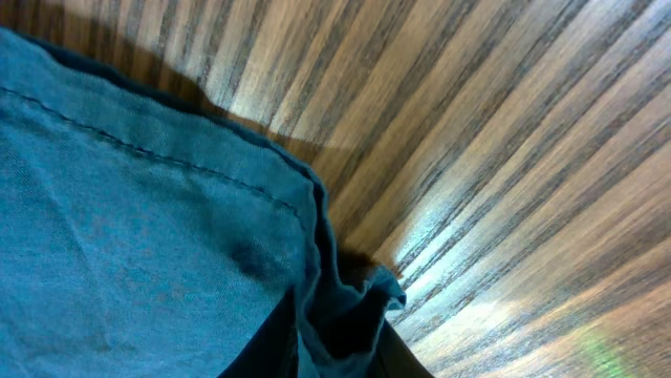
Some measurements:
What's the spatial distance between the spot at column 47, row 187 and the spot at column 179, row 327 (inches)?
2 in
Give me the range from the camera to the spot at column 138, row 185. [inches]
3 in
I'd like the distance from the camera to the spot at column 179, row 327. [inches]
4 in
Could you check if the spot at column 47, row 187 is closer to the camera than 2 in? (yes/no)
No
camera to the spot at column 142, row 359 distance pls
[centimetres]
11 cm
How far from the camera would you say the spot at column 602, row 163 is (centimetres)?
7 cm
